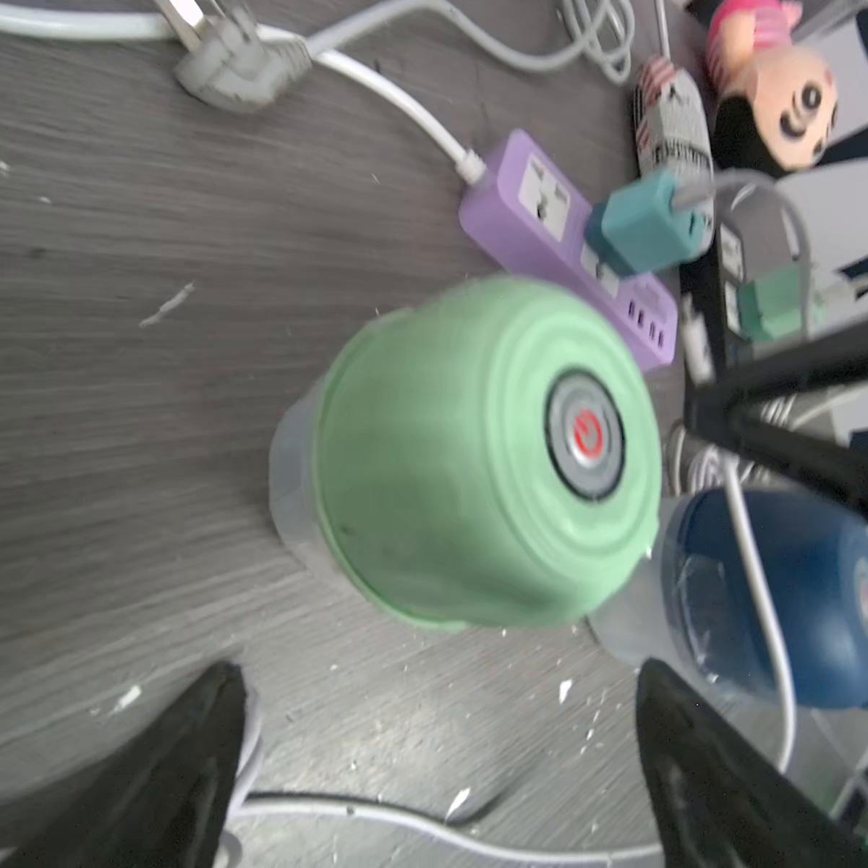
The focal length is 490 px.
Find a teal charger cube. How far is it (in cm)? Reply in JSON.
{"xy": [644, 236], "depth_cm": 25.0}
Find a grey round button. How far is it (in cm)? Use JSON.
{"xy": [582, 414], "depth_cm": 10.4}
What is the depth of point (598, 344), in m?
0.111
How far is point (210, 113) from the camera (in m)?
0.188
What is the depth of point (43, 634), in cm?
13.4
